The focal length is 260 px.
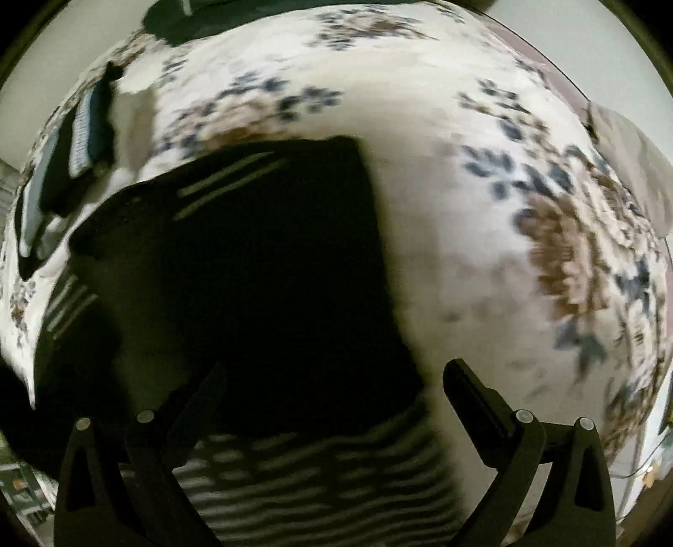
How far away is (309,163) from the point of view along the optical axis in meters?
0.229

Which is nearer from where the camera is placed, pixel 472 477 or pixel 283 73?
pixel 472 477

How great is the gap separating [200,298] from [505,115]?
1.424 feet

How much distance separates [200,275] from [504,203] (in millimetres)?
308

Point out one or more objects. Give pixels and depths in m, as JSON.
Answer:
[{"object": "floral bedsheet", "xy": [441, 235], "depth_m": 0.215}]

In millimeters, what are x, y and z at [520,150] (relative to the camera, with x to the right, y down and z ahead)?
(231, -169, 232)

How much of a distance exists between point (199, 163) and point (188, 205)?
0.052m

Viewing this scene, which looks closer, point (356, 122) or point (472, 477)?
point (472, 477)

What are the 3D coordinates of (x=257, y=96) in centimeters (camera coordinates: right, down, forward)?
(-10.3, -24.2, 25.8)

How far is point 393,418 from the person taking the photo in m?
0.186

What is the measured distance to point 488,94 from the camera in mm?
252

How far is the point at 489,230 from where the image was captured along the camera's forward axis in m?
0.215

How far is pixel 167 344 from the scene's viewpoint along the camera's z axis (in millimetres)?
194

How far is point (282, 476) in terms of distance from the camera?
17.3 cm

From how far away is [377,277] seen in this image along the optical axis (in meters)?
0.207

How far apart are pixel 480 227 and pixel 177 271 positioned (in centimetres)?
29.0

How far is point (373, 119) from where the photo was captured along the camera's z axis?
0.243 m
